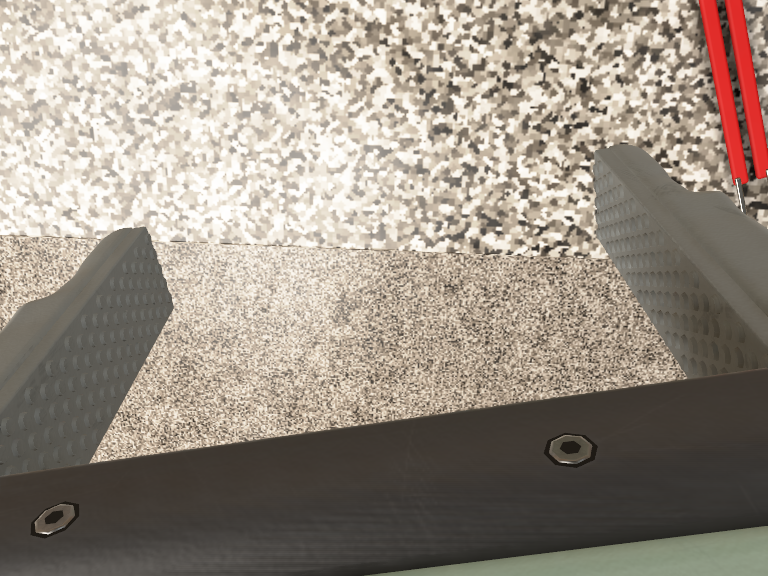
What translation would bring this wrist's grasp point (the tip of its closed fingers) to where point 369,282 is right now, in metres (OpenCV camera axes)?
(-0.021, 0.005, 1.021)

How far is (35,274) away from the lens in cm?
124.3

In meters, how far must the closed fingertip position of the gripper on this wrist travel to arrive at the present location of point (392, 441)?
0.115

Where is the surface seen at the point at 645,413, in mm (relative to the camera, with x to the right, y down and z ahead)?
(25, 12, 71)

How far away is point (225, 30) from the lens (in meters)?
0.394

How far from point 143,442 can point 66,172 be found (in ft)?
3.327

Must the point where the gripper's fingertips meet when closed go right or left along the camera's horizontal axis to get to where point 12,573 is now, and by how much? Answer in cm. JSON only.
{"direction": "left", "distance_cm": 3.1}

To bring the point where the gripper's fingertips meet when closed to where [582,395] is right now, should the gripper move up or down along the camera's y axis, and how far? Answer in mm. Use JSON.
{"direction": "down", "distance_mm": 25}

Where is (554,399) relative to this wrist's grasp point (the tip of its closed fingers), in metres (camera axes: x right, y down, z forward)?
(0.020, 0.025, -0.110)

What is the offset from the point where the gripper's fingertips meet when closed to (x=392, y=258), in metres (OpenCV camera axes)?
(0.017, -0.034, 1.004)

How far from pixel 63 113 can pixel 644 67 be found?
0.320 meters

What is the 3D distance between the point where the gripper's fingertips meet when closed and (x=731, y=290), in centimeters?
9.5

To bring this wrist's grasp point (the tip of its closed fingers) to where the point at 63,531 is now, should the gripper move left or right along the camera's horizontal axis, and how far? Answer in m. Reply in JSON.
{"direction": "left", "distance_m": 0.028}

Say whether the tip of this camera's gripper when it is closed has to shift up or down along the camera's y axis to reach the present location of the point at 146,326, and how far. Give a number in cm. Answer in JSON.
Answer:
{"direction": "down", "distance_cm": 2.3}

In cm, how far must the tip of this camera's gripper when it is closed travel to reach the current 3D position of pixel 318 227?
24.7

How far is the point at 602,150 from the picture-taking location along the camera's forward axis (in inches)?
6.81

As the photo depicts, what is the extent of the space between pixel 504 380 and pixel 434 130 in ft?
2.947

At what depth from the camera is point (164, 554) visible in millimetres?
65

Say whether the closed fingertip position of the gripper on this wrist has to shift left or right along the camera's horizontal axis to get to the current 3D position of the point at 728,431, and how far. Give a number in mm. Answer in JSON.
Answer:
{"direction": "right", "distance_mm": 34}

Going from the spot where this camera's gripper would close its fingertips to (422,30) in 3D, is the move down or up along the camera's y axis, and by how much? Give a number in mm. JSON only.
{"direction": "up", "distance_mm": 122}
